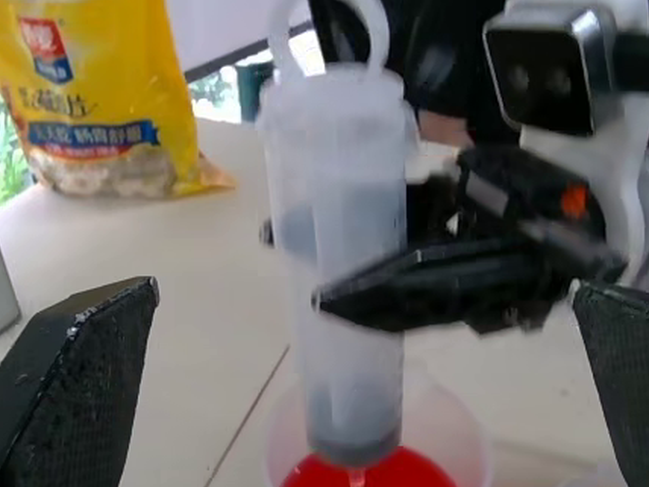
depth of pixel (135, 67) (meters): 0.54
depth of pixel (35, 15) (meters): 0.50
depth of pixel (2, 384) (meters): 0.07
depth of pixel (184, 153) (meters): 0.61
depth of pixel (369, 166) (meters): 0.17
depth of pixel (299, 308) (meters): 0.19
